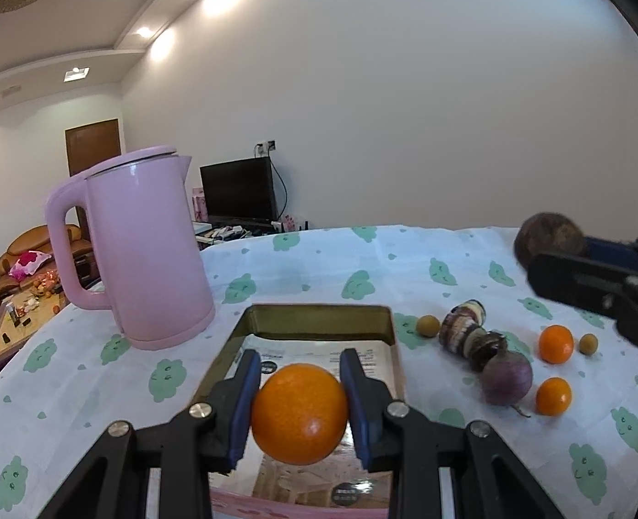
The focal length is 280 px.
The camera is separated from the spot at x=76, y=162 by 264.5 centimeters.
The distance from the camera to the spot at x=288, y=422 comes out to 7.8 centimeters.
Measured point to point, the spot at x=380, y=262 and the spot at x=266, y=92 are 174.6 centimeters apart.
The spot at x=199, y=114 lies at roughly 210.0 centimeters from the camera.
